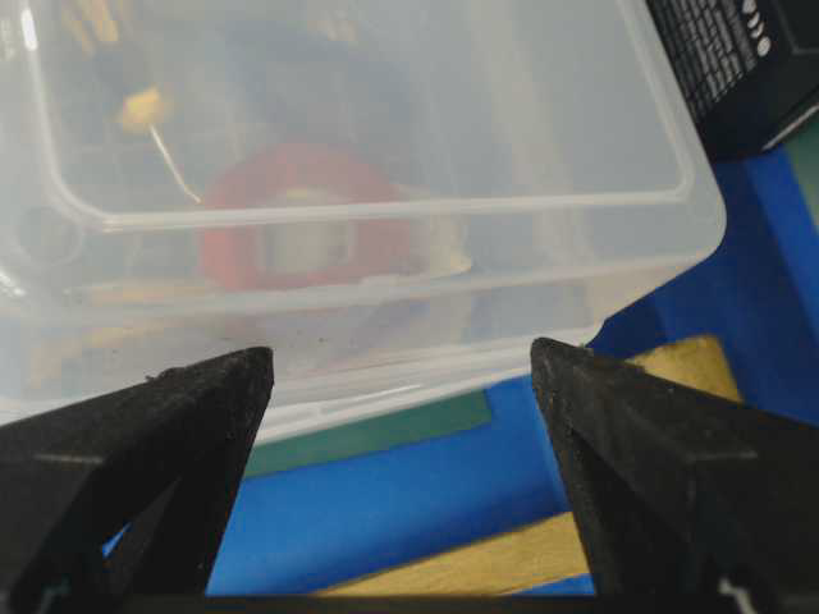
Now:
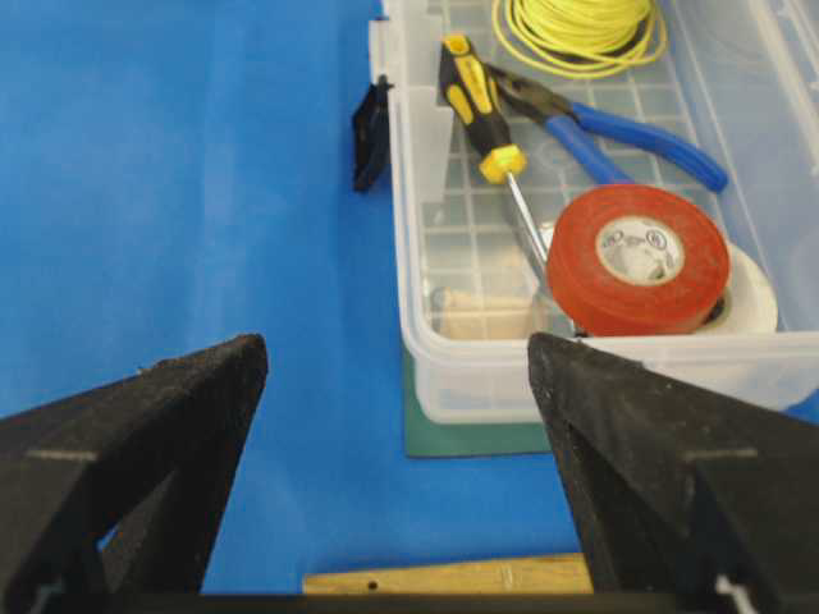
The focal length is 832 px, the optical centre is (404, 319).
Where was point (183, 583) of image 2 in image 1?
on the gripper
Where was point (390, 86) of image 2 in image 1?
out of view
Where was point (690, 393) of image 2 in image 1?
on the gripper
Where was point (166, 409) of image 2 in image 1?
on the gripper
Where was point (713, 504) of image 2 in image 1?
on the gripper
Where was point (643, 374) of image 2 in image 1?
on the gripper
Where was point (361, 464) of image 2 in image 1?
hidden
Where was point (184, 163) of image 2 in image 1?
out of view
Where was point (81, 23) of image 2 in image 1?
out of view
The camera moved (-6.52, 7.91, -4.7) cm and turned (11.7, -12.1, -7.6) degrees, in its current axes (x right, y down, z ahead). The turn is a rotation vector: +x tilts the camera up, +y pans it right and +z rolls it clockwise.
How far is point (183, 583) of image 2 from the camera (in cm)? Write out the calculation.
Match in image 1: it moves with the camera, so can't triangulate
Depth ≈ 11.8 cm
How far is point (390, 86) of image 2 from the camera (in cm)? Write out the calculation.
Match in image 1: out of view, so can't triangulate
Depth ≈ 35.7 cm
